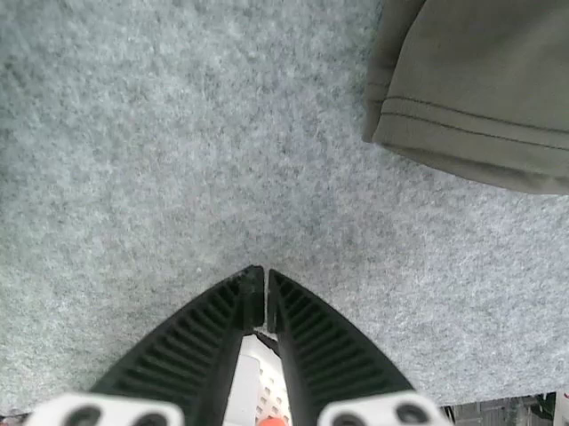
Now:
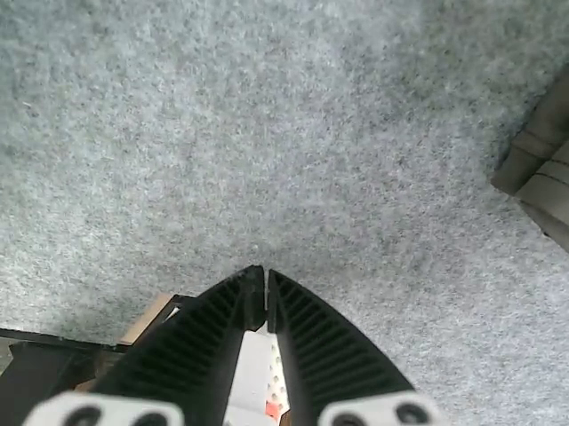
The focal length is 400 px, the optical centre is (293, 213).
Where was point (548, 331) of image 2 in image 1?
[515, 264]
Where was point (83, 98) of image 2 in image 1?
[11, 190]
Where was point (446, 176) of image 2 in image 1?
[330, 148]
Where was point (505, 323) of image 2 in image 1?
[465, 269]
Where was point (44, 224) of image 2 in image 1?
[24, 307]
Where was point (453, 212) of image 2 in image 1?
[354, 178]
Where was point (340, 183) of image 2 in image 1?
[242, 187]
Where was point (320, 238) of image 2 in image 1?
[250, 243]
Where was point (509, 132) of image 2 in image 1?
[363, 90]
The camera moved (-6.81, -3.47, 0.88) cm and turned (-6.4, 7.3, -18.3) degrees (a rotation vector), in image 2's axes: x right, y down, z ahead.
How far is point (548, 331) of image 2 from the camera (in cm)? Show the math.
Match in image 1: (515, 264)
Lens distortion: small
With the camera's turn undone = (515, 264) rotated by (6.4, -7.3, 18.3) degrees = (432, 273)
Parallax in x = 432 - 548 = -116 px
Pixels from centre = 432 - 293 = 139 px
Depth = (focal length × move right - pixels from centre × move ahead) / parallax = (400 × (-6.81) - 139 × 0.88) / (-116) = (-2724 - 122.32) / (-116) = -2846.32 / (-116) = 24.5 cm
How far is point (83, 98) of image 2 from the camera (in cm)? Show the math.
Match in image 1: (11, 190)
Lens distortion: small
With the camera's turn undone = (11, 190) rotated by (6.4, -7.3, 18.3) degrees = (-49, 32)
Parallax in x = -49 - 83 = -132 px
Pixels from centre = -49 - 293 = -342 px
Depth = (focal length × move right - pixels from centre × move ahead) / parallax = (400 × (-6.81) - (-342) × 0.88) / (-132) = (-2724 - (-300.96)) / (-132) = -2423.04 / (-132) = 18.4 cm
